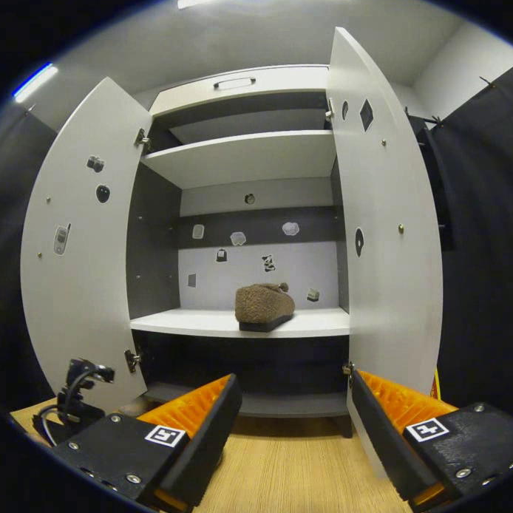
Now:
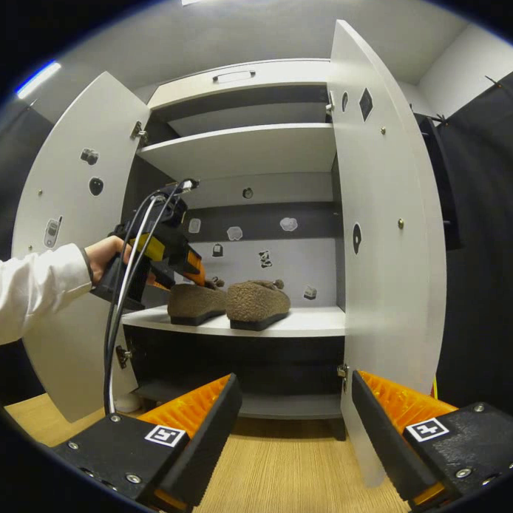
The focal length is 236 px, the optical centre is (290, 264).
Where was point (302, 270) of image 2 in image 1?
[305, 273]
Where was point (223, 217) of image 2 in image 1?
[226, 223]
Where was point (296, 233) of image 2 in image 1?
[298, 237]
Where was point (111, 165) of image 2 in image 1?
[116, 172]
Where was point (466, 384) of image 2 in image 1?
[468, 382]
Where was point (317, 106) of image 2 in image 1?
[316, 113]
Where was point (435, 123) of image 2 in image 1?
[429, 125]
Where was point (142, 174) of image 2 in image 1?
[146, 181]
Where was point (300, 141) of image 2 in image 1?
[301, 148]
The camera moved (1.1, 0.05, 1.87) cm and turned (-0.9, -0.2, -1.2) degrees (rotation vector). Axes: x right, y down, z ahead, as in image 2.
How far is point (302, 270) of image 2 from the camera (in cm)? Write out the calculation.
Same point in image 1: (305, 273)
Lens distortion: small
Corrected for the turn = (305, 273) rotated by (0.9, 0.2, 1.2) degrees = (306, 270)
Disparity in x = 306 − 302 = 4 px, too small to triangulate
Depth by eye ≈ 71.3 cm
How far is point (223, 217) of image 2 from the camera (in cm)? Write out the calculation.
Same point in image 1: (226, 223)
Lens distortion: too large to triangulate
Depth by eye ≈ 71.2 cm
